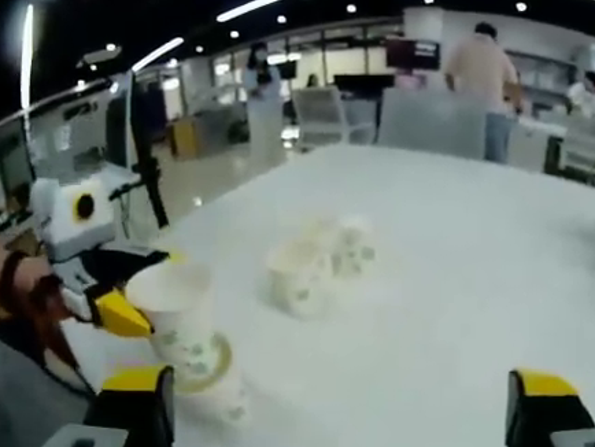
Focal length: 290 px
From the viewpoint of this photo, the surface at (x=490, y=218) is 21 inches away.
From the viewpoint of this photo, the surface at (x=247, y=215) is 27 inches away.
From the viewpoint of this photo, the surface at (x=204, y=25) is 168 inches away.
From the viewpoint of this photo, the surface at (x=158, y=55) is 194 inches away.
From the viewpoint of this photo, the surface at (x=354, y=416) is 9 inches away.
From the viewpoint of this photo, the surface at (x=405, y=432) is 8 inches away.
